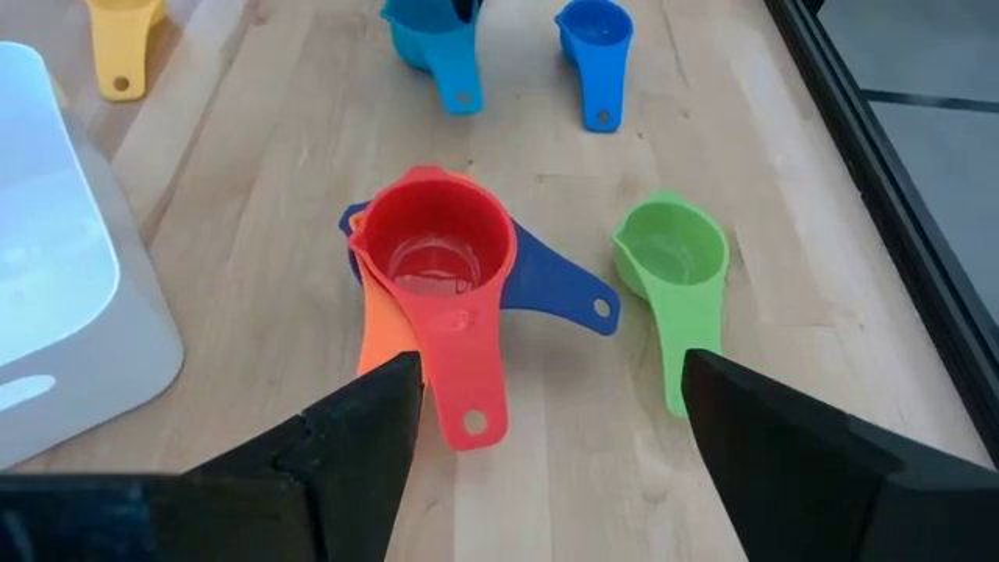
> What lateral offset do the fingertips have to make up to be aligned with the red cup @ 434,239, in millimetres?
Left 48 millimetres
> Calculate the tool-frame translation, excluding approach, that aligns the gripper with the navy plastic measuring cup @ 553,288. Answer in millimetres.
Right 16 millimetres, then down 37 millimetres
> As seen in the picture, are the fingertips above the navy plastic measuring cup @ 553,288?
No
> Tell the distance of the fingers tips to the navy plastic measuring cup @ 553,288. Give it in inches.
6.0 inches
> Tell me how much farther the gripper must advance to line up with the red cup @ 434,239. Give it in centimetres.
17.6 centimetres
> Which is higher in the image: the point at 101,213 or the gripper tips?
The point at 101,213
